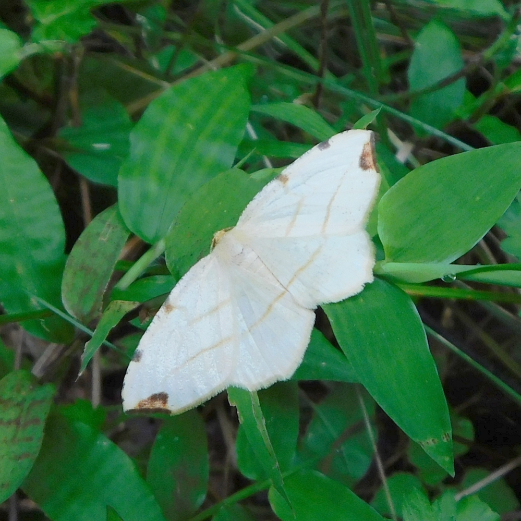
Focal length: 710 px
Prompt: The white moth near x=263, y=282: how long? [millimeters] Tell me briefly.
Response: Probably 38 mm.

Prompt: What depth does the camera see the white moth near x=263, y=282 at? [millimeters] Tell me briefly.
Response: Somewhere near 79 mm.

